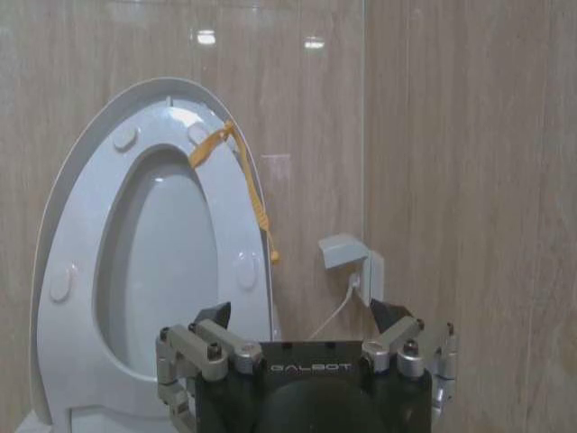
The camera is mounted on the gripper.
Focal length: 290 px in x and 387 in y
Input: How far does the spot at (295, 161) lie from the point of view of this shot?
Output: 0.838 meters.
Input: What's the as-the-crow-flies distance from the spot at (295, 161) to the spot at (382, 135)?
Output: 0.247 meters.
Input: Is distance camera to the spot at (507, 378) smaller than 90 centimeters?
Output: Yes.
